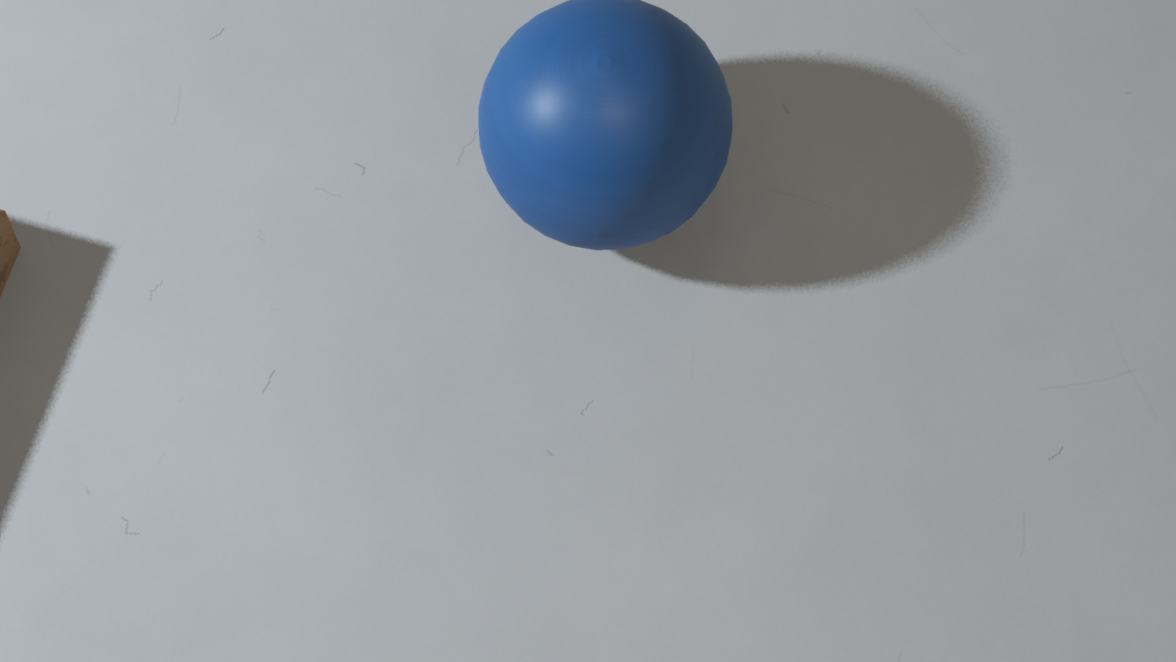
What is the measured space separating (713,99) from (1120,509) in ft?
0.418

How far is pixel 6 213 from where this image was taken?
0.685m

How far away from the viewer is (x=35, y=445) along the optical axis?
683 mm

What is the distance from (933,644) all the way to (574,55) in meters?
0.149

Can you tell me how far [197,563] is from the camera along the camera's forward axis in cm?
67.2

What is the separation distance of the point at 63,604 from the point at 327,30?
0.497 feet

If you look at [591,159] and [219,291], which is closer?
[591,159]

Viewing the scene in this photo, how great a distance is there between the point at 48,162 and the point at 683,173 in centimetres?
15.4

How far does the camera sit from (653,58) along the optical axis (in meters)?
0.658

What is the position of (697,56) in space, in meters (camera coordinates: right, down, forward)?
(0.024, -0.060, 0.667)

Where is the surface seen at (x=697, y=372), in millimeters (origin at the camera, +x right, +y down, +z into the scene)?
(25, 9, 689)

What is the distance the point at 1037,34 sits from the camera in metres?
0.722

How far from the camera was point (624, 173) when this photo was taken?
2.154ft

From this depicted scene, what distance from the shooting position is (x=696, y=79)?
66.3cm

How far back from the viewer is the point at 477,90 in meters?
0.717
